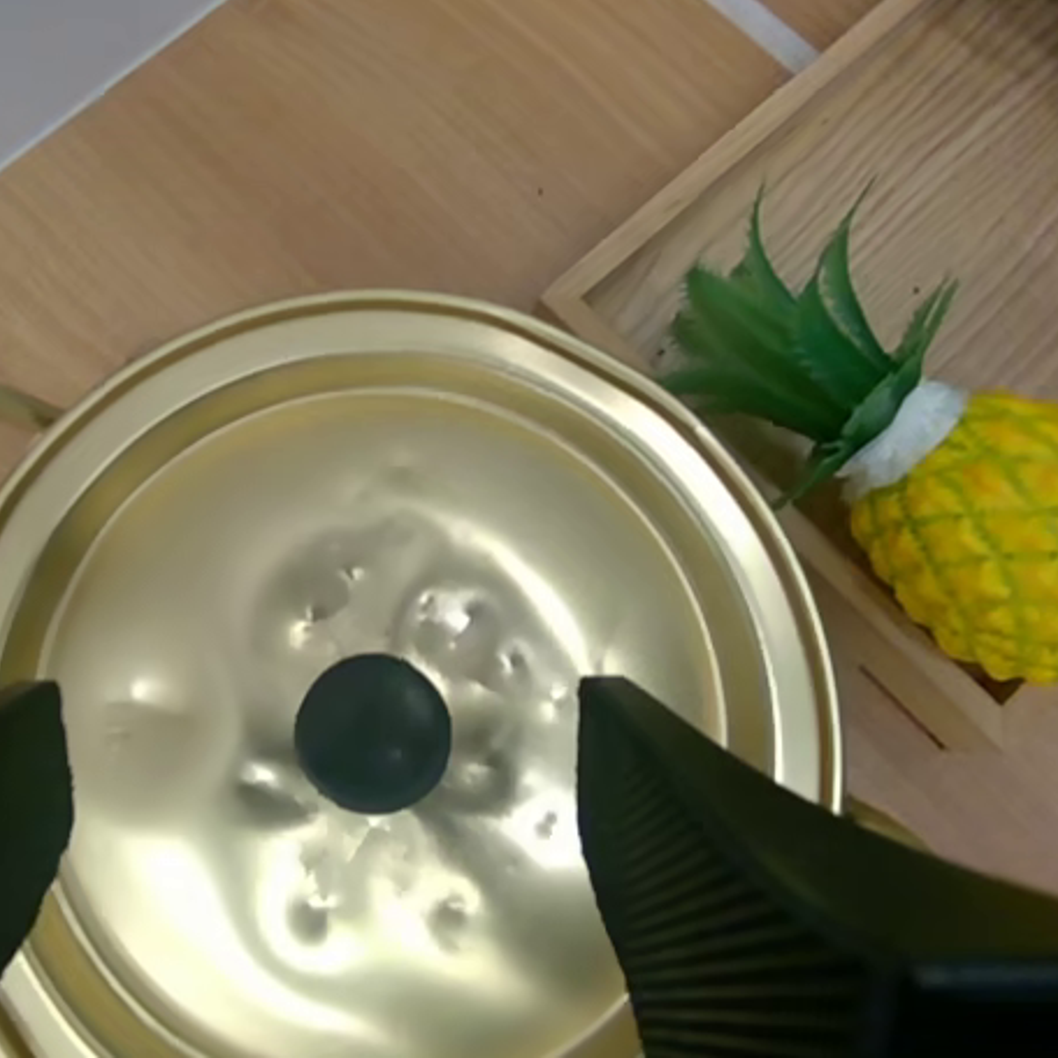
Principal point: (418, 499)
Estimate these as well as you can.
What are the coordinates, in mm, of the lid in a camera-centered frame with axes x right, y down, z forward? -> (-19, 13, 173)
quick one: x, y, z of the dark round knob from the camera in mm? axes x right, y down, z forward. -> (-8, 40, 154)
